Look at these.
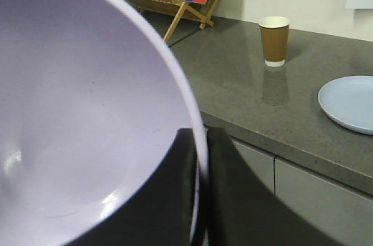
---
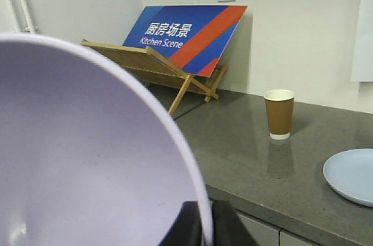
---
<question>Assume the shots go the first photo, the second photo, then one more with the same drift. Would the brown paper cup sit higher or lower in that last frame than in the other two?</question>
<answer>Lower.</answer>
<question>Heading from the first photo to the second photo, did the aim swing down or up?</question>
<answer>Up.</answer>
